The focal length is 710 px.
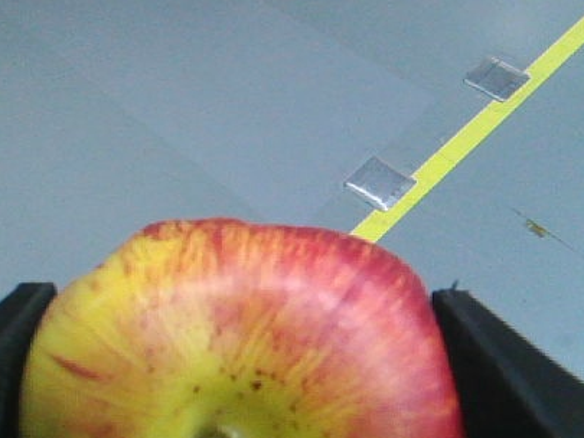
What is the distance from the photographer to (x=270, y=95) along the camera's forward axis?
1.741 m

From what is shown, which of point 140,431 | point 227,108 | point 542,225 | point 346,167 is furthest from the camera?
point 227,108

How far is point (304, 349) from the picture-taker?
0.102 m

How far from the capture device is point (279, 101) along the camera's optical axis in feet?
5.663

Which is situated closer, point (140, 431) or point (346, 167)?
point (140, 431)

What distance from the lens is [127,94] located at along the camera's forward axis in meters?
1.766

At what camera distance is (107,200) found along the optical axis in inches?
61.83

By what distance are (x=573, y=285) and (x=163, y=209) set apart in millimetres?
836

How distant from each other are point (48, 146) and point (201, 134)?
37.0cm

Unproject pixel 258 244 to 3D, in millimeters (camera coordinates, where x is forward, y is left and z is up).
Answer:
(108, 5, -4)

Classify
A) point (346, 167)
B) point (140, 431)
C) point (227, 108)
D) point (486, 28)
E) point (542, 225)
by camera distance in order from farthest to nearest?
1. point (486, 28)
2. point (227, 108)
3. point (346, 167)
4. point (542, 225)
5. point (140, 431)

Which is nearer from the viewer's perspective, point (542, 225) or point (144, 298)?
point (144, 298)

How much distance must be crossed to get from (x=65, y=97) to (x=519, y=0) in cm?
122.0

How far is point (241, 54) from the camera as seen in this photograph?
6.021 feet

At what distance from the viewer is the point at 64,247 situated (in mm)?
1505

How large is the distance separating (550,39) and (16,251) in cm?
137.4

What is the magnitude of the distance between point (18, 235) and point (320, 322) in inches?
60.80

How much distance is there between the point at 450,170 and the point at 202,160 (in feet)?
1.820

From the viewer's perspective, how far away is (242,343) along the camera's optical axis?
4.00 inches

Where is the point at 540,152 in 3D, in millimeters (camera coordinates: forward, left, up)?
(1601, -542, 149)

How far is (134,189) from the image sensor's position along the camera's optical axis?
1.587 meters

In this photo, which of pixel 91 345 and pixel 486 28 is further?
pixel 486 28

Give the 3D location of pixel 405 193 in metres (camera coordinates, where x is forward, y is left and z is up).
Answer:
(1.553, -0.244, 0.055)
